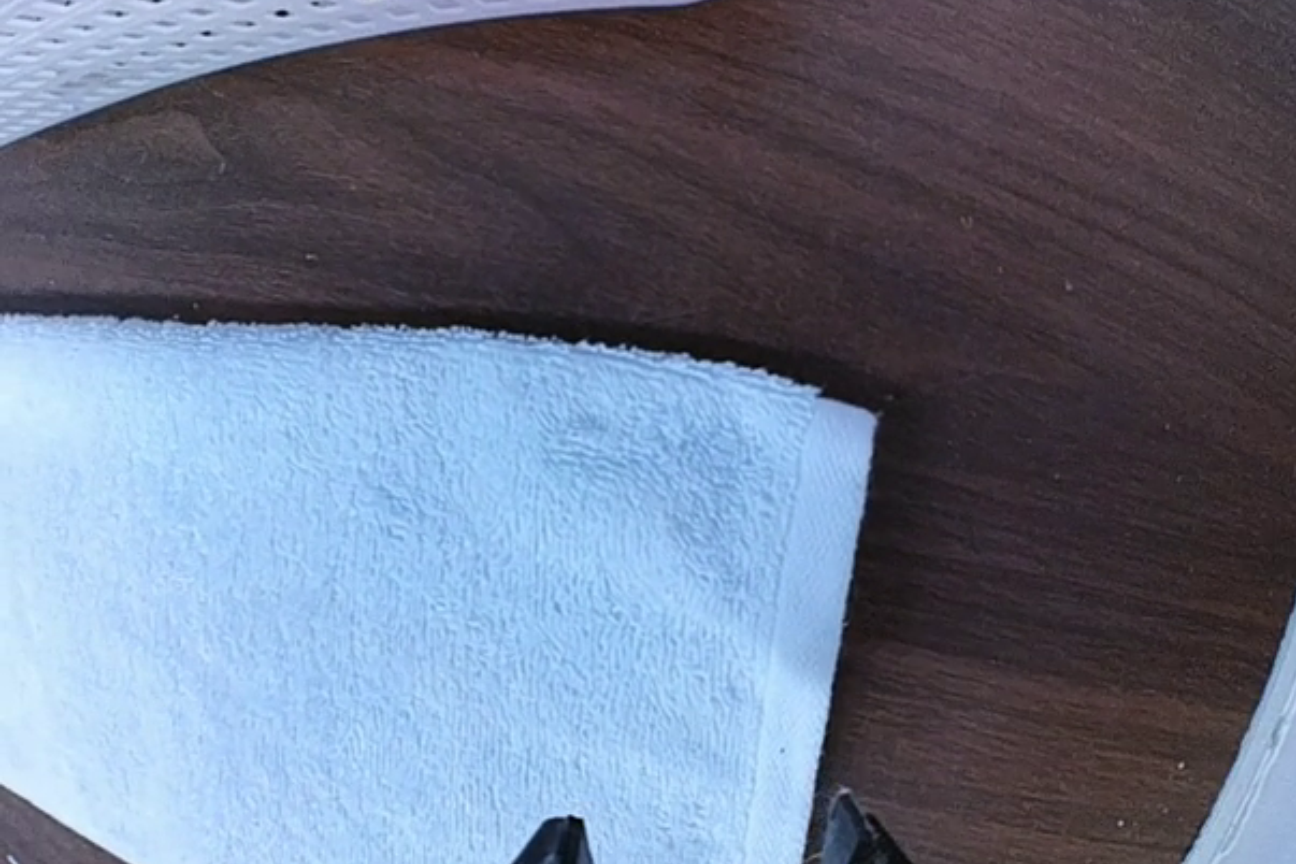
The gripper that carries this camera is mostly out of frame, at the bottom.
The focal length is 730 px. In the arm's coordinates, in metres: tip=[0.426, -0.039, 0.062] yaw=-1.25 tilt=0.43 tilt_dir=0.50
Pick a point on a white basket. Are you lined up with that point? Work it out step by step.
White basket: at (151, 3)
Where the gripper would land: (728, 739)
Offset right in the picture ~ -0.097 m
Offset up in the picture ~ 0.140 m
Picture right, in the arm's axes = (cos(yaw), sin(yaw)) = (cos(-1.25), sin(-1.25)) = (0.315, -0.949)
Picture up, in the arm's axes = (-sin(yaw), cos(yaw)) = (0.949, 0.315)
Move = offset right * picture right + offset up * picture up = -0.097 * (0.315, -0.949) + 0.140 * (0.949, 0.315) = (0.102, 0.136) m
Goal = tip + move = (0.426, -0.039) + (0.102, 0.136) = (0.528, 0.097) m
Length of the move = sqrt(0.102**2 + 0.136**2) = 0.170 m
Lined up (within 0.02 m)? 0.170 >= 0.02, so no
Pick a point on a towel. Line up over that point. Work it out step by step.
Towel: at (366, 600)
Where the gripper would land: (728, 739)
Offset right in the picture ~ -0.080 m
Offset up in the picture ~ 0.026 m
Picture right, in the arm's axes = (cos(yaw), sin(yaw)) = (cos(-1.25), sin(-1.25)) = (0.315, -0.949)
Picture up, in the arm's axes = (-sin(yaw), cos(yaw)) = (0.949, 0.315)
Move = offset right * picture right + offset up * picture up = -0.080 * (0.315, -0.949) + 0.026 * (0.949, 0.315) = (-0.001, 0.084) m
Goal = tip + move = (0.426, -0.039) + (-0.001, 0.084) = (0.425, 0.045) m
Length of the move = sqrt((-0.001)**2 + 0.084**2) = 0.084 m
Lined up to begin with (within 0.02 m)? 0.084 >= 0.02, so no
